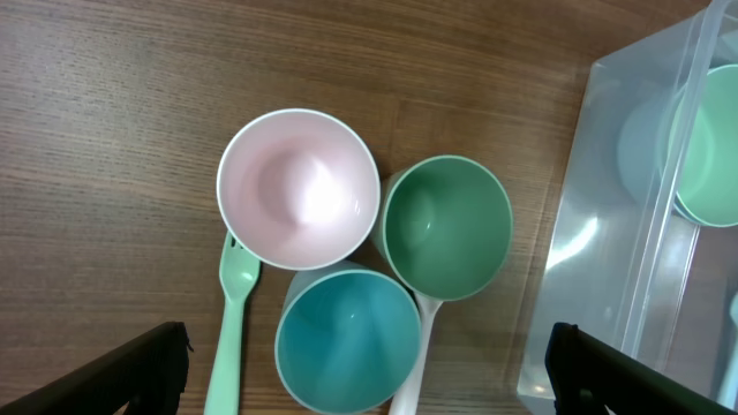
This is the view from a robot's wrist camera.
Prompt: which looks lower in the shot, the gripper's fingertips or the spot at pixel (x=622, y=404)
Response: the spot at pixel (x=622, y=404)

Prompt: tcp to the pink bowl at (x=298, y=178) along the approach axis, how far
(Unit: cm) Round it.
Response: about 17 cm

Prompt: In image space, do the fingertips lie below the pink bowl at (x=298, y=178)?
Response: yes

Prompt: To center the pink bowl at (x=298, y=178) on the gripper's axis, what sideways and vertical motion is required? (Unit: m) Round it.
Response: 0.05 m to the left and 0.02 m down

